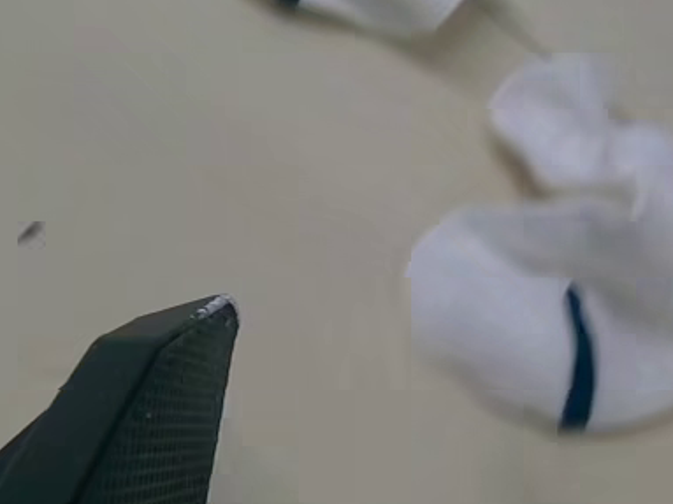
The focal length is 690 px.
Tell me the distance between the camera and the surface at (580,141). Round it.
24 centimetres
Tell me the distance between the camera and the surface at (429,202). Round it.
21 centimetres
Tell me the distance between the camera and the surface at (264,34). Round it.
24 centimetres
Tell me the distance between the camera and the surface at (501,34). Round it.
28 centimetres
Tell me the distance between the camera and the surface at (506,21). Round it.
29 centimetres
